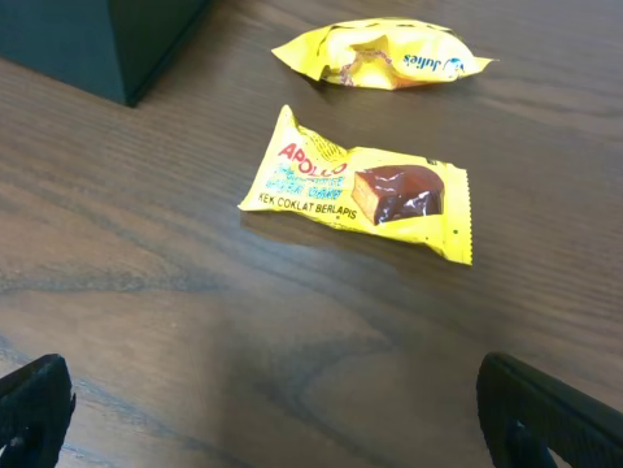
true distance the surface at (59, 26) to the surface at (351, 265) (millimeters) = 176
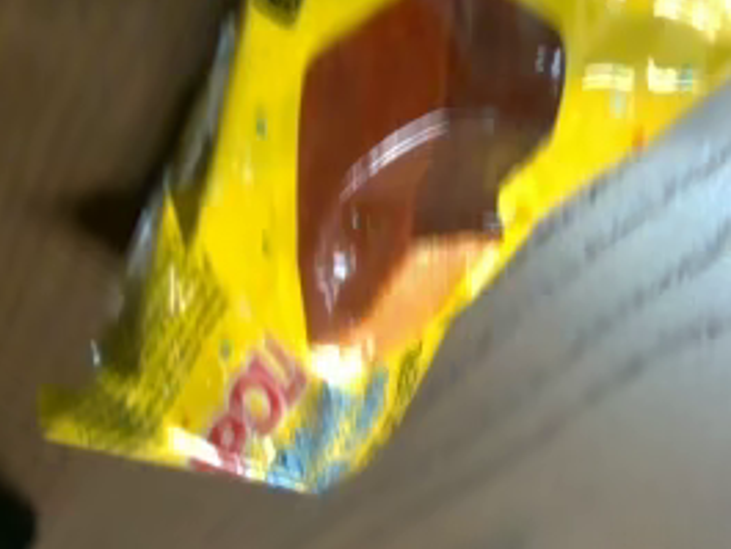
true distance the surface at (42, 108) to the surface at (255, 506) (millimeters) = 94
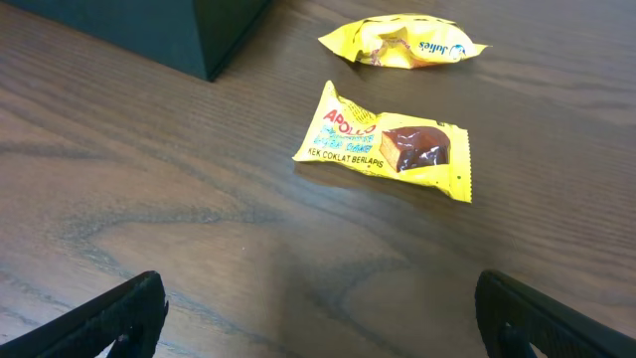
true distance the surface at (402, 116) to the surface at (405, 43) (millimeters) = 72
